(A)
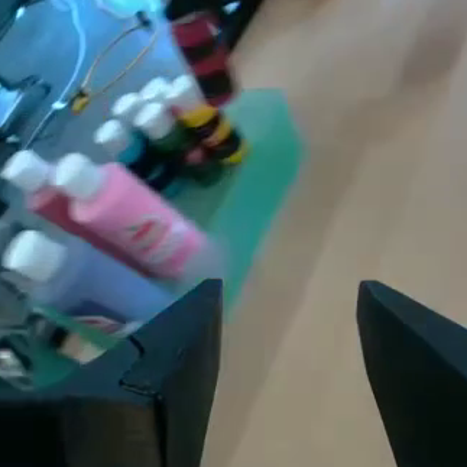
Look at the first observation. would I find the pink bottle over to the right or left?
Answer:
left
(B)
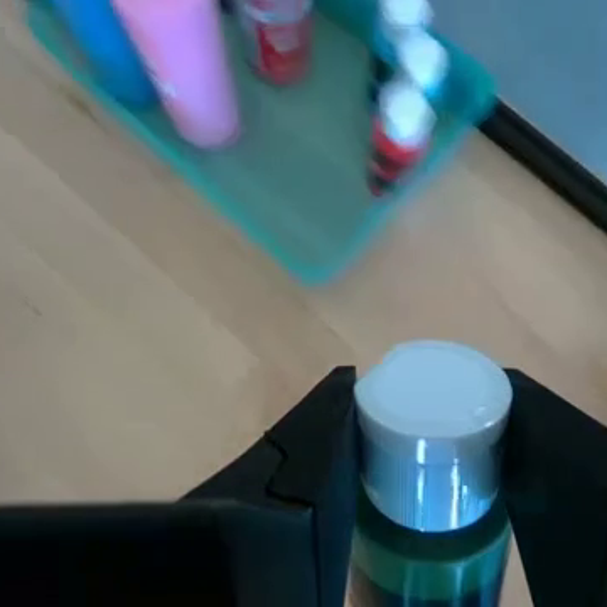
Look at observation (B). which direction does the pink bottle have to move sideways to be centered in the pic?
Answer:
right
